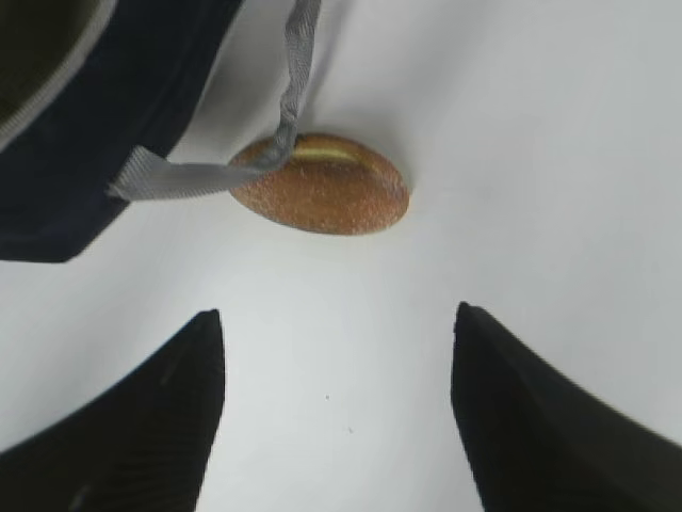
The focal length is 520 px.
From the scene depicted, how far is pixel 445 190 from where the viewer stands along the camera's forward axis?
368 mm

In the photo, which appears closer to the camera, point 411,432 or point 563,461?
point 563,461

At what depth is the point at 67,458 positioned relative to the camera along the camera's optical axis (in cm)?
6.6

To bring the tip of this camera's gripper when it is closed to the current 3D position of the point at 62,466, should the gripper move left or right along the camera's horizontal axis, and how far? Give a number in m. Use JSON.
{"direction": "left", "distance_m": 0.033}

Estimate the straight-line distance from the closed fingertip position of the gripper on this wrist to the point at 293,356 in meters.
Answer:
0.252

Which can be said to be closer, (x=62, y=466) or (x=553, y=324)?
(x=62, y=466)

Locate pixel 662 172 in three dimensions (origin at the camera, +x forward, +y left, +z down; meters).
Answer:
(0.375, -0.227, -0.046)

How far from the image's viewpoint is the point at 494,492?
98mm

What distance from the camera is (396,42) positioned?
367mm

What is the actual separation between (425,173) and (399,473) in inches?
8.30

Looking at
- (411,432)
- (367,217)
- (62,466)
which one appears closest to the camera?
(62,466)

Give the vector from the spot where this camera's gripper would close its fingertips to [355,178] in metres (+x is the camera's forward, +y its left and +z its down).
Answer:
(0.189, -0.008, -0.060)

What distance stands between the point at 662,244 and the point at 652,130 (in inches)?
3.20

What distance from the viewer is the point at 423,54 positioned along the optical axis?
367 mm

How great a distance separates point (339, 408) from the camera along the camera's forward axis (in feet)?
1.201

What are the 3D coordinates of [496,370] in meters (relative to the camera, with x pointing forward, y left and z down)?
(0.094, -0.027, 0.024)

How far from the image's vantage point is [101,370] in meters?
0.358

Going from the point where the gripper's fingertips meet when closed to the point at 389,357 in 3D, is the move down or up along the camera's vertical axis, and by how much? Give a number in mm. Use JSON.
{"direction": "down", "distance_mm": 60}

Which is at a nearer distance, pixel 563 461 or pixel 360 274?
pixel 563 461

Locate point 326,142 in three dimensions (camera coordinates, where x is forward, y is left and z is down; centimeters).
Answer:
(31.2, 1.0, -5.6)

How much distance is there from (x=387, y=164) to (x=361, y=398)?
0.163 meters

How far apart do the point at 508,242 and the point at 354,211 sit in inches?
5.04

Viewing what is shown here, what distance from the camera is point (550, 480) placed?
7.3 centimetres

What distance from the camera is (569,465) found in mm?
67

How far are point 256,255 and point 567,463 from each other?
30.8cm

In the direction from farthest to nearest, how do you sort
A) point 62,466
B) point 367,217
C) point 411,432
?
point 411,432 → point 367,217 → point 62,466

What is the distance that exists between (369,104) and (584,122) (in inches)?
6.02
